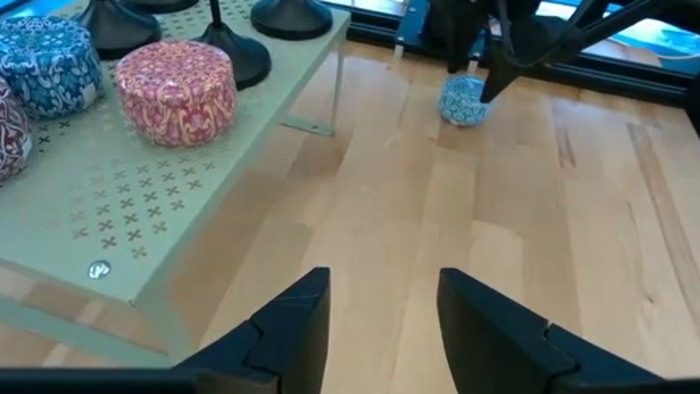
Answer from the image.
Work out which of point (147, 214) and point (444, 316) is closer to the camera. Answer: point (444, 316)
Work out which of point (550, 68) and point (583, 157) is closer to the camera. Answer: point (583, 157)
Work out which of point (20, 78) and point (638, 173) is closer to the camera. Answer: point (20, 78)
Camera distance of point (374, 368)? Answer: 12.1 in
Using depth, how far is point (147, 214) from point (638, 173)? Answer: 20.4 in
